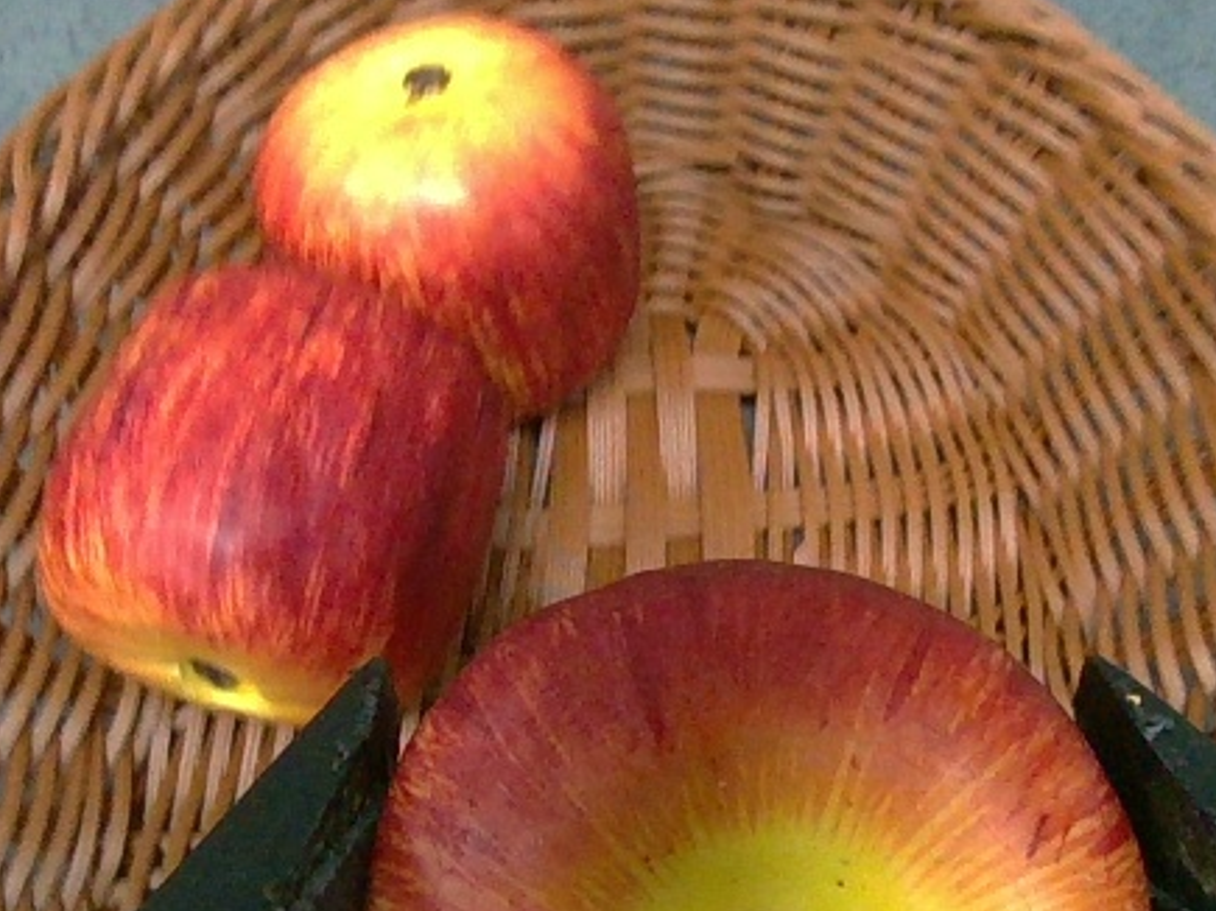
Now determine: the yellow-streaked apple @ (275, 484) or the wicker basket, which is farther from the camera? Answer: The wicker basket.
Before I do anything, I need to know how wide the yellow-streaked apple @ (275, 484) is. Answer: 0.061m.
